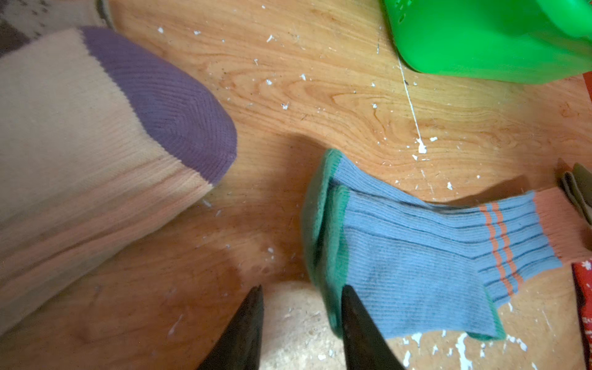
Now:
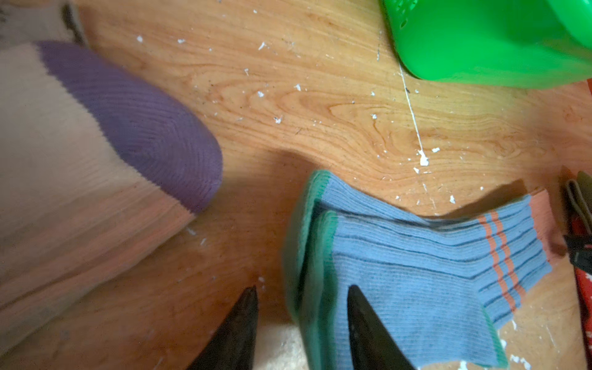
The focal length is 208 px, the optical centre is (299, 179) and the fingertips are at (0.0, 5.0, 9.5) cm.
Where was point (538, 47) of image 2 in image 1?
[529, 39]
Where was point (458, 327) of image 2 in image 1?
[460, 300]
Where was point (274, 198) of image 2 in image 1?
[282, 177]
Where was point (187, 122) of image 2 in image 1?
[206, 100]
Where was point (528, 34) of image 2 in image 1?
[518, 26]
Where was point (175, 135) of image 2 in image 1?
[196, 112]
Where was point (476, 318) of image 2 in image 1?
[477, 293]
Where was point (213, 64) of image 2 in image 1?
[226, 54]
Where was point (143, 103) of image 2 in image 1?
[169, 82]
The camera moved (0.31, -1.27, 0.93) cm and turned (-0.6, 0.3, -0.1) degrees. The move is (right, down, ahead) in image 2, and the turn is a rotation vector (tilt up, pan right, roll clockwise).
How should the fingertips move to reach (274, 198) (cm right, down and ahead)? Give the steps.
Same point in image 1: (282, 177)
Lens distortion: small
Corrected for the turn = (282, 177) rotated by (0.6, -0.3, 0.1) degrees = (281, 175)
Parallax in y = 175 - 198 = -23 px
Pixels from centre = 175 - 179 = -4 px
Depth = (focal length * move down - pixels from centre * move ahead) / parallax = (208 * (-1.27) - (-4) * 0.93) / (-23) = (-264.16 - (-3.72)) / (-23) = -260.44 / (-23) = 11.3 cm
Right of the camera = (x - centre x) * depth / focal length = (274 - 299) * 11.3 / 208 = -1.4 cm
Down from the camera = (y - centre y) * depth / focal length = (198 - 179) * 11.3 / 208 = 1.0 cm
Offset = (right, down, depth) - fingertips = (-1.4, 1.0, 11.3) - (0.0, 5.0, 9.5) = (-1.4, -4.0, 1.8) cm
Is that point where the fingertips would close? no
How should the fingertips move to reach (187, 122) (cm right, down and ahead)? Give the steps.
Same point in image 1: (206, 100)
Lens distortion: small, but non-square pixels can throw off triangulation
Estimated depth ≈ 8.2 cm
Right of the camera = (x - centre x) * depth / focal length = (187 - 299) * 8.2 / 208 = -4.4 cm
Down from the camera = (y - centre y) * depth / focal length = (122 - 179) * 8.2 / 208 = -2.2 cm
Offset = (right, down, depth) - fingertips = (-4.4, -2.2, 8.2) - (0.0, 5.0, 9.5) = (-4.4, -7.2, -1.3) cm
Is that point where the fingertips would close? no
